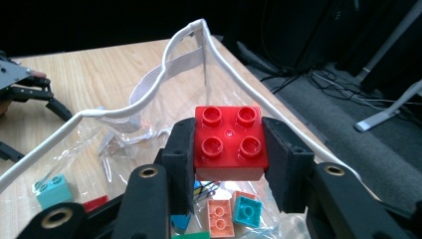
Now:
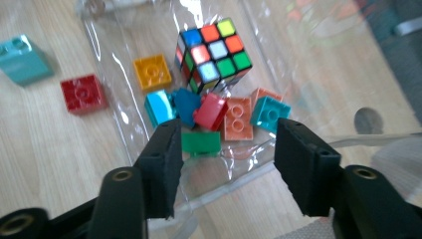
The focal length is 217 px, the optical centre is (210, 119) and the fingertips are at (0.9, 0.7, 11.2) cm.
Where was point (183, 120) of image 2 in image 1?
[177, 226]
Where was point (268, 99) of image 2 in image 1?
[241, 197]
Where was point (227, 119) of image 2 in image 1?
[211, 219]
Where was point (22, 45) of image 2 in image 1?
[58, 180]
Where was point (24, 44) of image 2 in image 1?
[59, 179]
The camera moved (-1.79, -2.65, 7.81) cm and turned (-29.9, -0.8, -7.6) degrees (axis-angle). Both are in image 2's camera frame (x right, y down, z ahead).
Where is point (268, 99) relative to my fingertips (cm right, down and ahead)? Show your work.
Same point in image 1: (241, 197)
Lens distortion: small
With the camera's turn undone = (241, 197) rotated by (29.9, 0.8, 7.6) degrees = (240, 84)
Disparity in x = 240 − 268 = -28 px
Pixels from centre = 240 − 210 = 30 px
Depth = (focal length × move right − pixels from centre × move ahead) / disparity = (217 × (-1.79) − 30 × 7.81) / (-28) = (-388.43 − 234.3) / (-28) = -622.73 / (-28) = 22.2 cm
Right of the camera = (x − centre x) × depth / focal length = (268 − 210) × 22.2 / 217 = 5.9 cm
Down from the camera = (y − centre y) × depth / focal length = (99 − 119) × 22.2 / 217 = -2.0 cm
Offset = (right, down, depth) − fingertips = (5.9, -2.0, 22.2) − (0.9, 0.7, 11.2) = (5.0, -2.7, 11.0) cm
Would the fingertips close on that exact spot? no
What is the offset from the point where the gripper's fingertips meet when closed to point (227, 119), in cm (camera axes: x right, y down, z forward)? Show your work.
Same point in image 1: (211, 219)
Lens distortion: small, but the shift is too small to rely on once the turn is undone
Estimated depth ≈ 23.3 cm
Right of the camera = (x − centre x) × depth / focal length = (227 − 210) × 23.3 / 217 = 1.8 cm
Down from the camera = (y − centre y) × depth / focal length = (119 − 119) × 23.3 / 217 = 0.0 cm
Offset = (right, down, depth) − fingertips = (1.8, 0.0, 23.3) − (0.9, 0.7, 11.2) = (0.9, -0.7, 12.1) cm
Would the fingertips close on that exact spot? no
